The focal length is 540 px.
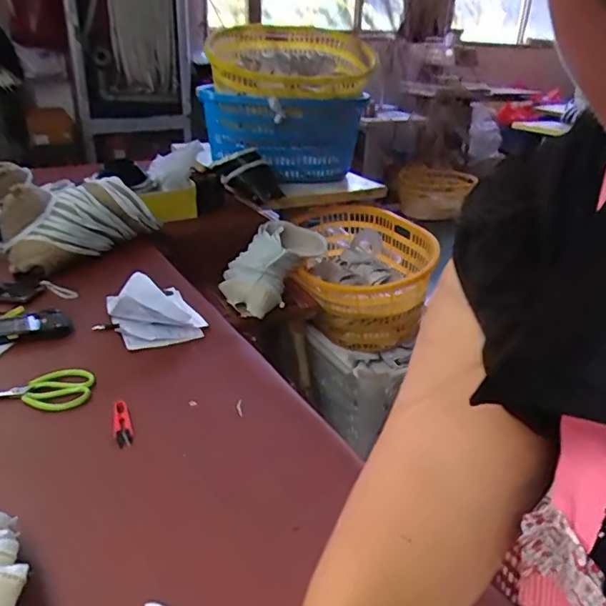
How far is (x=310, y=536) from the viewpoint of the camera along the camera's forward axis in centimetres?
73.5

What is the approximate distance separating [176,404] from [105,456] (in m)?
0.151

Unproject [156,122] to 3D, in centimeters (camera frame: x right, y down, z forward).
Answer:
(-66.6, -82.2, 248.3)

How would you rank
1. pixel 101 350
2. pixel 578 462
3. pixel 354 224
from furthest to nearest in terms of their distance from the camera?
1. pixel 354 224
2. pixel 101 350
3. pixel 578 462

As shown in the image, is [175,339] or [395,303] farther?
[395,303]

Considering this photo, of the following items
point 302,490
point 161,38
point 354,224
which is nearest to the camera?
point 302,490

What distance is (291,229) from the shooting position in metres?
1.543

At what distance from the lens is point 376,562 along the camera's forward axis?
11.90 inches

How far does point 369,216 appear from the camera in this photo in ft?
6.068

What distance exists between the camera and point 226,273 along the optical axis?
1.519 metres

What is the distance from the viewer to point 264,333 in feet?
5.699

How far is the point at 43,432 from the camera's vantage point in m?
0.805

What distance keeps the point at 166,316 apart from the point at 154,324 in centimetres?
2.9

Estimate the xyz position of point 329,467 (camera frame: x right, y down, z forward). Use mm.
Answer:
(42, 261, 863)

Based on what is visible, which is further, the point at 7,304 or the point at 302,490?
the point at 7,304

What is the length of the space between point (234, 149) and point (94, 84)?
37.53 inches

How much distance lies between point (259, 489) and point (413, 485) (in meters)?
0.557

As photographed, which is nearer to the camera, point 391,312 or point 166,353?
point 166,353

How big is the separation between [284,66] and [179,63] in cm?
93.8

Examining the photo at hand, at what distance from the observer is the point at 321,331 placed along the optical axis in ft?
5.399

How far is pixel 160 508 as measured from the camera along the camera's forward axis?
72.3 centimetres

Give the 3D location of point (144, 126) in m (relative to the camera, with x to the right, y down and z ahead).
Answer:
(-0.712, -0.795, 2.449)

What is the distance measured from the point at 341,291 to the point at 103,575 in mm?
1021
